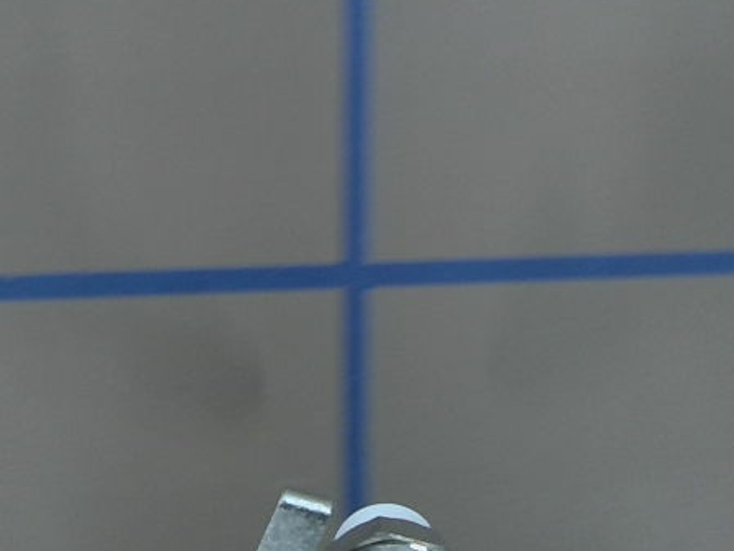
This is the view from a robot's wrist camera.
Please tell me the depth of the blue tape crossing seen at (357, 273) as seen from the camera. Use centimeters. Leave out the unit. 31
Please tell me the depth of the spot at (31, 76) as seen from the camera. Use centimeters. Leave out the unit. 30
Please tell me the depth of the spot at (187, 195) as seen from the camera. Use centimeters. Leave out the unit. 31
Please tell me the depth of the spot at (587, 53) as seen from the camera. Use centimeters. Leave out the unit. 32
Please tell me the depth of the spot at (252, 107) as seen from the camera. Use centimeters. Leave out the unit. 31
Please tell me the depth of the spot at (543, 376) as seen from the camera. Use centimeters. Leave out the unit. 32
